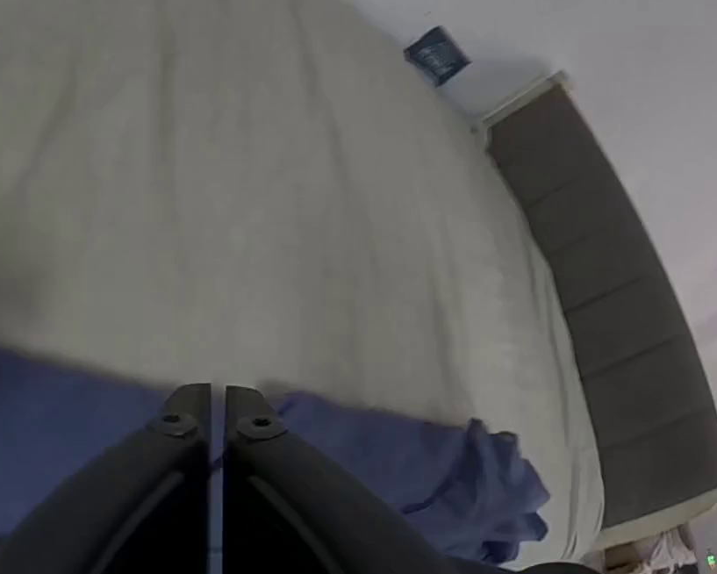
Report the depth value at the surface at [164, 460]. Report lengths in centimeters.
8.0cm.
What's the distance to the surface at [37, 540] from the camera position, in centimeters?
5.4cm.
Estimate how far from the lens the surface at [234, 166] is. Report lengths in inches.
15.4in.
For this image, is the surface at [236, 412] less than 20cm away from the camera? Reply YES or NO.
YES.
